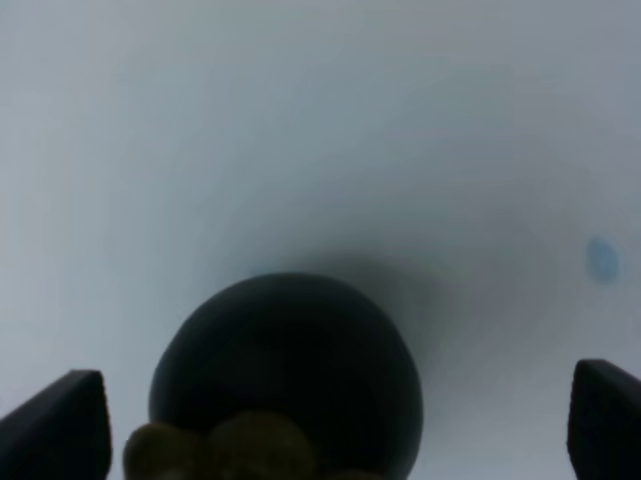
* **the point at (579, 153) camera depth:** 6.4in
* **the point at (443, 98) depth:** 6.5in
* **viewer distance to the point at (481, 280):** 6.7in
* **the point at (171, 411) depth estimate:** 5.1in
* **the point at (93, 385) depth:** 4.4in
